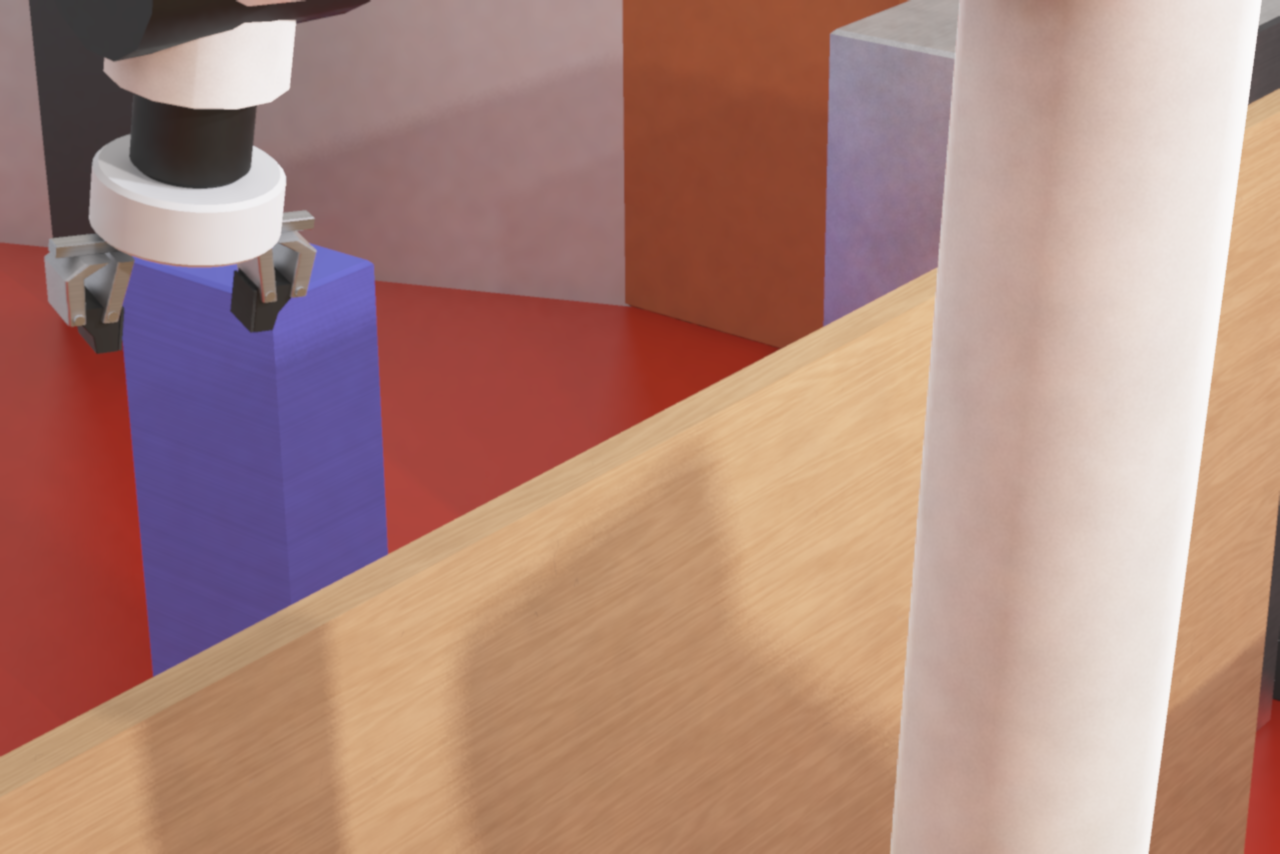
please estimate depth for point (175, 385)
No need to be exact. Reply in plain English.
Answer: 2.5 m.
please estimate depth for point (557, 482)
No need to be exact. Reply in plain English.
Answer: 1.1 m.
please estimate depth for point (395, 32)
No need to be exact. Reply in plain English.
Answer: 3.9 m.
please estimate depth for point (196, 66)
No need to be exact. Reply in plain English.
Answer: 1.1 m.
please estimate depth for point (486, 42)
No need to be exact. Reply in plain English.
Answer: 3.9 m.
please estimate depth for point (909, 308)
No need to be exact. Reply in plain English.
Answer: 1.3 m.
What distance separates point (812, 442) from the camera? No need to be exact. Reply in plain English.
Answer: It's roughly 1.2 m from the lens.
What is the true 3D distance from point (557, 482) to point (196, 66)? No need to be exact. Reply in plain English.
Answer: Looks like 0.2 m.
